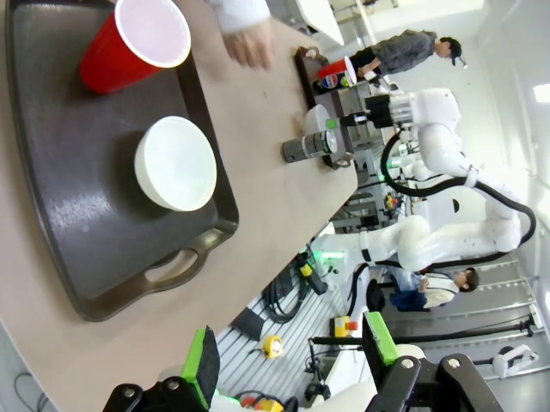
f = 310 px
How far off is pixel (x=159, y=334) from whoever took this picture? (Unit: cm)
34.1 centimeters, roughly.

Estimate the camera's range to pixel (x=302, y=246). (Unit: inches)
I'd say 27.7 inches.

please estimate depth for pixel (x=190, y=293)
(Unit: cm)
About 39.8 centimeters from the camera.

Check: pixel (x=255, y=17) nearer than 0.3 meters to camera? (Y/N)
N

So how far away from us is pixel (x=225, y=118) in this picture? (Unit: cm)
52.1 centimeters, roughly.

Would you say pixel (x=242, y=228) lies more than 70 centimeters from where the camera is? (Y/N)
N

